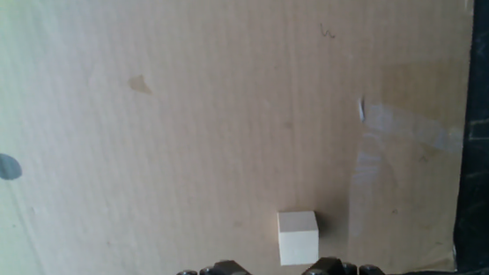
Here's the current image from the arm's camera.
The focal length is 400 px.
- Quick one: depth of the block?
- 30.2 cm.
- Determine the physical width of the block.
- My estimate is 3.0 cm.
